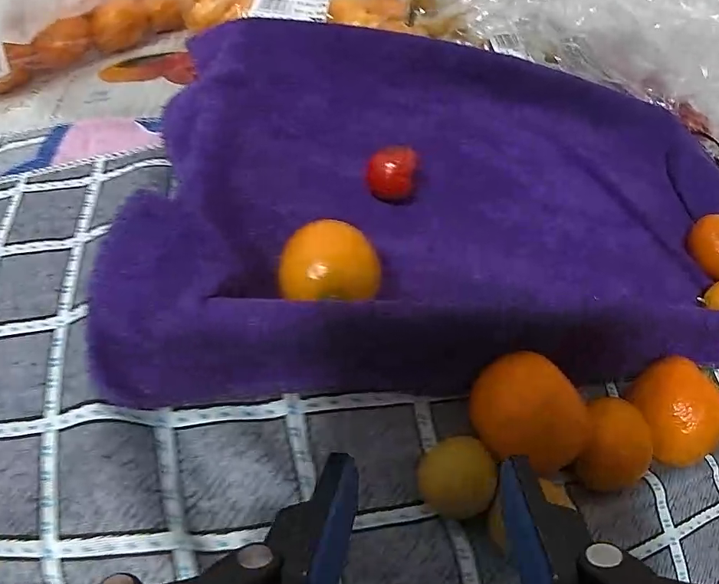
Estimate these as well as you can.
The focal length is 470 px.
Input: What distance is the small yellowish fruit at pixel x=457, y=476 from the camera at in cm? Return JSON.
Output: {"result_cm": 12.3}
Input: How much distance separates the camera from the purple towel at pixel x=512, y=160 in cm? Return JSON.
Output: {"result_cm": 25.1}
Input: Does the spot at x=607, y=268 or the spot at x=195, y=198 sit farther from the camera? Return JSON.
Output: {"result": "spot at x=607, y=268"}
